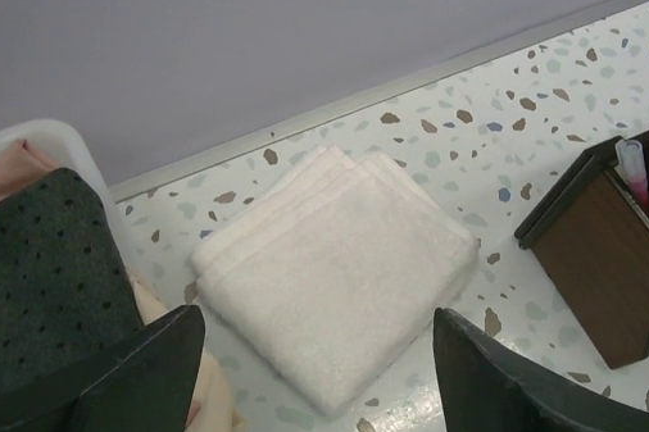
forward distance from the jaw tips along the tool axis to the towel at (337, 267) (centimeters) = 17.1
